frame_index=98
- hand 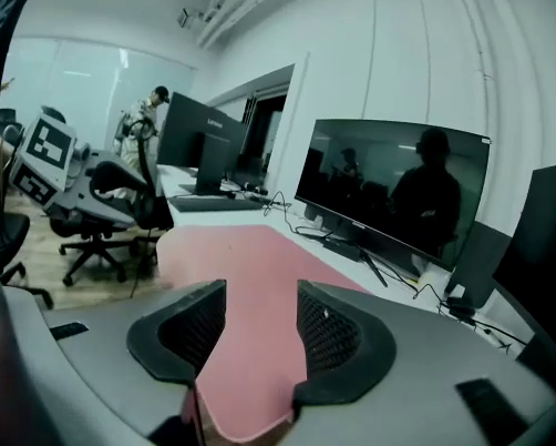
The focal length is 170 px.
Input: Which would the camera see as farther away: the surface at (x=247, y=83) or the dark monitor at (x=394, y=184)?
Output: the surface at (x=247, y=83)
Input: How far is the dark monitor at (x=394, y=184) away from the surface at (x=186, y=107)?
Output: 84.4cm
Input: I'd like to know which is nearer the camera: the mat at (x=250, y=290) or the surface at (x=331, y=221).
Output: the mat at (x=250, y=290)
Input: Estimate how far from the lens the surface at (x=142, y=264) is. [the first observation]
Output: 108.6cm
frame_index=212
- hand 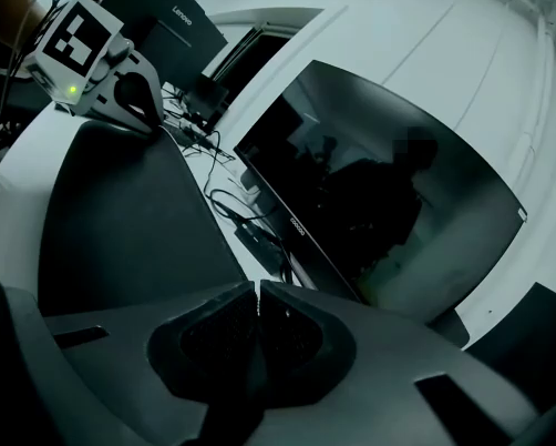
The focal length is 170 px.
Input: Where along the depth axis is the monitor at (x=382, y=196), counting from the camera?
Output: 27.8cm
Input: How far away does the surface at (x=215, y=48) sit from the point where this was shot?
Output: 47.5cm
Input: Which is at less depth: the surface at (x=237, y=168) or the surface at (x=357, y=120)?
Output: the surface at (x=357, y=120)
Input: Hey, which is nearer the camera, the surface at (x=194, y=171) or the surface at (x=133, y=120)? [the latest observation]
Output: the surface at (x=133, y=120)
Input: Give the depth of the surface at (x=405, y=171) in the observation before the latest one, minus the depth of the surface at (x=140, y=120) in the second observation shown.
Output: 27.1cm
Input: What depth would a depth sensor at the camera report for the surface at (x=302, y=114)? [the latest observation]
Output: 35.8cm
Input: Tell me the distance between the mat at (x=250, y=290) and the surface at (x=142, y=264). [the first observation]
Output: 131.6cm
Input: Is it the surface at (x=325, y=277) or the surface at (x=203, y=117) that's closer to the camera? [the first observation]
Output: the surface at (x=325, y=277)
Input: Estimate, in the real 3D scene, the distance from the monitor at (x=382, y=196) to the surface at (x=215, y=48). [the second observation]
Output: 87.6cm
